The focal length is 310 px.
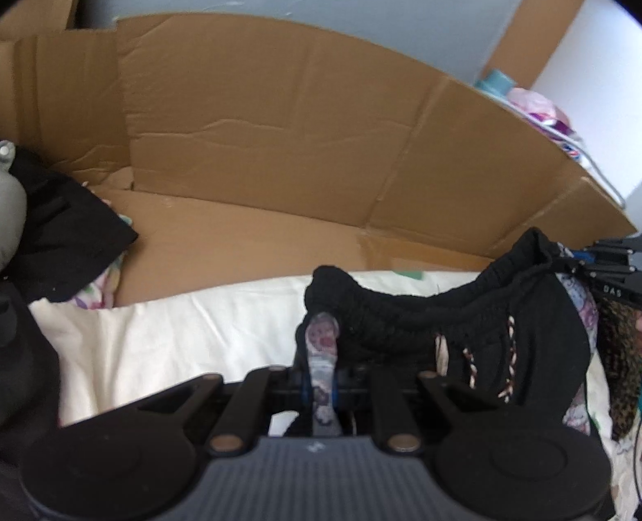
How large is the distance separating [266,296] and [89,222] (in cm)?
19.9

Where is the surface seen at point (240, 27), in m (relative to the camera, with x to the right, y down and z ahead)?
(-0.062, -0.186, 0.180)

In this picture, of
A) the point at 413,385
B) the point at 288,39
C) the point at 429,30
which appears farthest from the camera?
the point at 429,30

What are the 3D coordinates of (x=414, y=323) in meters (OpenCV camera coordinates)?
(0.066, 0.044, 0.202)

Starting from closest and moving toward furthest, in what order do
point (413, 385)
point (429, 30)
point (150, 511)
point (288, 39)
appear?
point (150, 511) → point (413, 385) → point (288, 39) → point (429, 30)

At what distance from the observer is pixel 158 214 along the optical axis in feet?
1.01

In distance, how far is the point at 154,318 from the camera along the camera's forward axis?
0.742 ft

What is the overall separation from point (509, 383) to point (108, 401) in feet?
1.09

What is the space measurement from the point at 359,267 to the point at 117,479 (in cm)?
31.2

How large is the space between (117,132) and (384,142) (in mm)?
303

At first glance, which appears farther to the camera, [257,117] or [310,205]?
[310,205]

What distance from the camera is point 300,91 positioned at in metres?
0.23

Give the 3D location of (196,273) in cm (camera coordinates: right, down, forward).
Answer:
(-12.2, 1.2, 27.9)

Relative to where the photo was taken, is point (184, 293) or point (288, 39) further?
point (184, 293)

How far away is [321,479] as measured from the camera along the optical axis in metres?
0.04

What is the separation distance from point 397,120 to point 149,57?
23.4 cm

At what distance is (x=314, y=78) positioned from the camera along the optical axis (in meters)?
0.22

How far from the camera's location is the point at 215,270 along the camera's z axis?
0.29m

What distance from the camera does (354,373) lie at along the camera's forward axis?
0.331 feet

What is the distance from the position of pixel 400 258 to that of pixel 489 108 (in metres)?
0.20

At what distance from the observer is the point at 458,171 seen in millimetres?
297

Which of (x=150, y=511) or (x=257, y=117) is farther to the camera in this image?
(x=257, y=117)

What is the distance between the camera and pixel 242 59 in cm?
20.4
